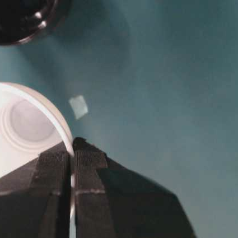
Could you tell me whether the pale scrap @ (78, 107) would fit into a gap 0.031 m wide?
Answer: Yes.
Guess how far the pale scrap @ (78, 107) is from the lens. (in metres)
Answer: About 0.296 m.
